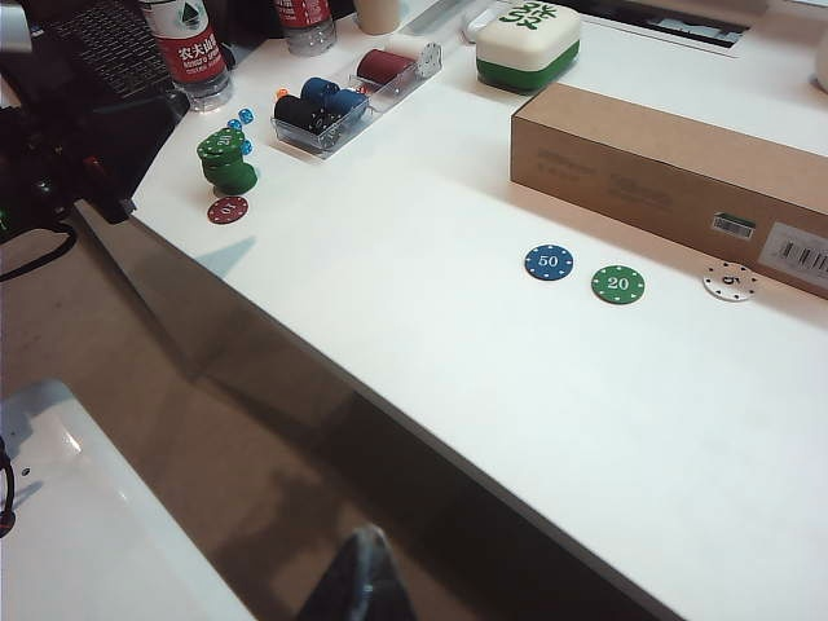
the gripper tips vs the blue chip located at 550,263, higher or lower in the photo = lower
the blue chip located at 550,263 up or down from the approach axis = down
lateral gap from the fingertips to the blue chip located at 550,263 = 10.5 cm to the right
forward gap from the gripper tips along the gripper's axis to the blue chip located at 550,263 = 36.4 cm
